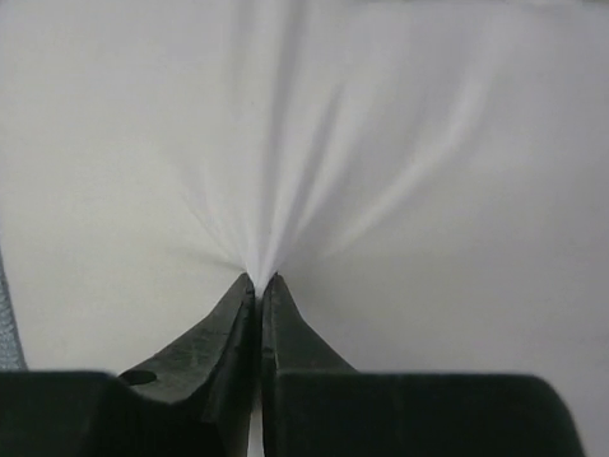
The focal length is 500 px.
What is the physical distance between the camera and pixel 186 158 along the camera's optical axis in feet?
0.691

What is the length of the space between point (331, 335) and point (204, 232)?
0.213ft

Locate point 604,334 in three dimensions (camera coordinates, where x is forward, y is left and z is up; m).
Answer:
(0.221, -0.129, -0.046)

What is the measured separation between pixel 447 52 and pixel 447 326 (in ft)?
0.448

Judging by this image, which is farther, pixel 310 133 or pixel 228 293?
pixel 310 133

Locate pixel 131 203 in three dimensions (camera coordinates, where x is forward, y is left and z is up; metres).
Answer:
(0.203, 0.071, 0.011)

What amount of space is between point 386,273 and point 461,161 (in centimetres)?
6.5

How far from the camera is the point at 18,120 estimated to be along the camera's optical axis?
21.2 cm

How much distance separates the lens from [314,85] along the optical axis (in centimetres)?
23.0

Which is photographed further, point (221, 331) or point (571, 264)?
point (571, 264)

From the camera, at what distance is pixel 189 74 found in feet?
0.735

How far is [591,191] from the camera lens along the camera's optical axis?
9.36 inches

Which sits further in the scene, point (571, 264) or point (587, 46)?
point (587, 46)

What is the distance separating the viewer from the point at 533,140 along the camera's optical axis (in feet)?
0.785

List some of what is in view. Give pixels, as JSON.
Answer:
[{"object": "pillowcase", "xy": [103, 150]}]

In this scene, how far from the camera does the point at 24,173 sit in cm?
20.4

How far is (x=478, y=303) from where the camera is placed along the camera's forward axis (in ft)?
0.697

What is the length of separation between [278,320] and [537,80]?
0.215 meters
